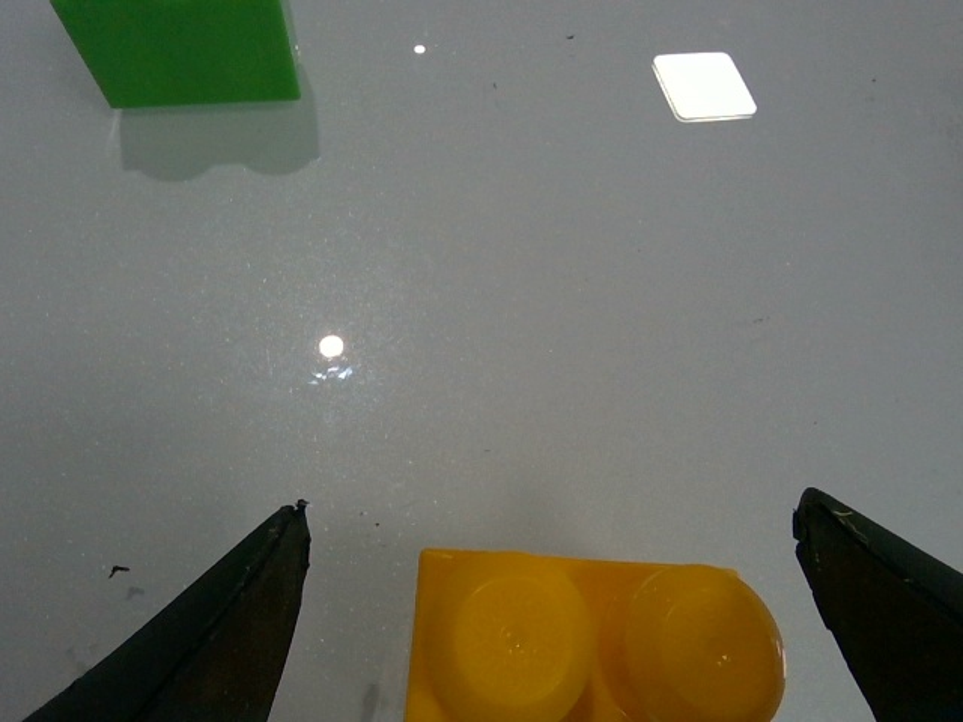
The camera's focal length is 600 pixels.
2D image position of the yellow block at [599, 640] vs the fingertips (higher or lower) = Lower.
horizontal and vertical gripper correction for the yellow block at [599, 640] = 0.4 inches right / 0.8 inches down.
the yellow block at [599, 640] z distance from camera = 3.9 inches.
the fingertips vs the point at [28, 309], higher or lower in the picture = Lower.
